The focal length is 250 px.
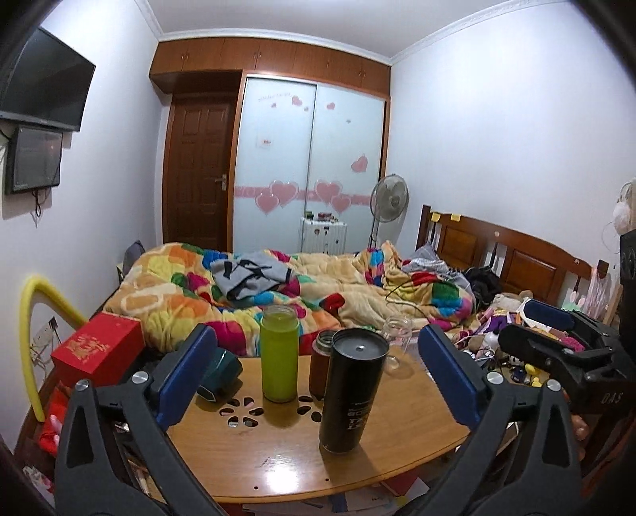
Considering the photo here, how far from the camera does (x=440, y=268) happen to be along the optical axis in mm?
1035

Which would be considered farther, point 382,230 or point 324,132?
point 382,230

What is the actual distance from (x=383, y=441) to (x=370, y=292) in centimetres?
76.6

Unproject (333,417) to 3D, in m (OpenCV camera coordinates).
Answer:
(0.019, 0.199, 0.254)

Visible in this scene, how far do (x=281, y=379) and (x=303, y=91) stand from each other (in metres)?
2.482

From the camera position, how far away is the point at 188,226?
2.650 meters

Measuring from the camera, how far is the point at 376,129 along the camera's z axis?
7.603ft

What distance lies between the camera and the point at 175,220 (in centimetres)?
258.6

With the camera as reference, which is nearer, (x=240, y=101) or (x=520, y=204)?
(x=520, y=204)

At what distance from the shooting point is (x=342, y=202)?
2.458m

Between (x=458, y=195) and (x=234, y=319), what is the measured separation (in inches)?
63.46

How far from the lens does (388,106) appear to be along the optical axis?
2.240m

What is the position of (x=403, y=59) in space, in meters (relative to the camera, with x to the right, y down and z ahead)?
(0.912, -2.113, 1.861)

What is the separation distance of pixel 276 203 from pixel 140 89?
188.8 cm

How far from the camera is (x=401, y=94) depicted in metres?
2.016

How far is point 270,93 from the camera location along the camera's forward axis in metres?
1.962

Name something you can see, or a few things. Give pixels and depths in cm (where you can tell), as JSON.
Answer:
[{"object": "glass jar", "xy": [394, 337]}, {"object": "bed", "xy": [318, 285], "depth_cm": 100.9}, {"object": "wooden table", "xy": [413, 432], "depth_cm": 31.7}, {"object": "green bottle", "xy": [278, 353], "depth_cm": 35.4}, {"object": "tall black cup", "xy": [349, 391], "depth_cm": 23.5}, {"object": "red box", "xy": [95, 344]}]
